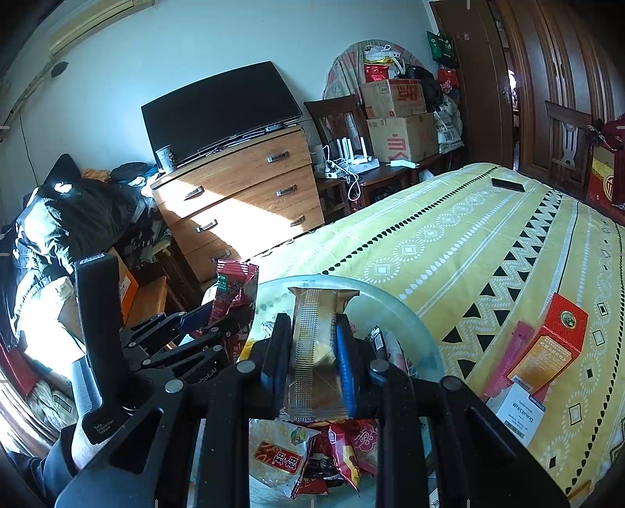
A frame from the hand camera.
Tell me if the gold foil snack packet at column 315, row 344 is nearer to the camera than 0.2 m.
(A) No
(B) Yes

(B)

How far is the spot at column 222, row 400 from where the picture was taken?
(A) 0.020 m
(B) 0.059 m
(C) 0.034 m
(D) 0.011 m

(B)

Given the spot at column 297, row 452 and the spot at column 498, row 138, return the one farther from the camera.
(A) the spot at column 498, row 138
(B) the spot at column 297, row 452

(A)

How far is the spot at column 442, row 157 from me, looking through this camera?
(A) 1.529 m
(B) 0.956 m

(A)

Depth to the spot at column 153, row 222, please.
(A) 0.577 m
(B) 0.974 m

(B)

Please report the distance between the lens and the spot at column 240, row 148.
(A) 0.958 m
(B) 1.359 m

(A)

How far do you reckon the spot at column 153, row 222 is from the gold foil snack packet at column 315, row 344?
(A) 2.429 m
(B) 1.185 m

(B)

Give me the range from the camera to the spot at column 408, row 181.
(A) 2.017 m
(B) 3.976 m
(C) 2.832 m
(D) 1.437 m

(D)

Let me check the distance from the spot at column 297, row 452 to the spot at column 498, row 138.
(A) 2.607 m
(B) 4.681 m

(A)

